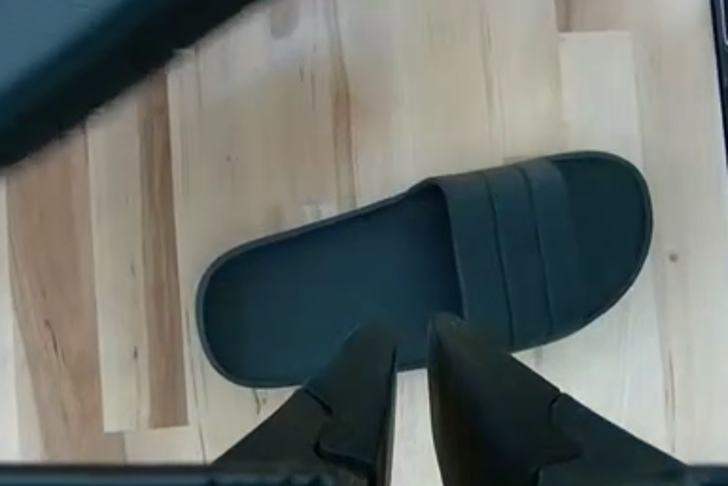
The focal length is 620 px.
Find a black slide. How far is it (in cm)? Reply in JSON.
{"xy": [505, 244], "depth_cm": 28.5}
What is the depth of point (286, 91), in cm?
34.0
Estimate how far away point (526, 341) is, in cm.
29.1
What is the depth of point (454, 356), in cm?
8.6
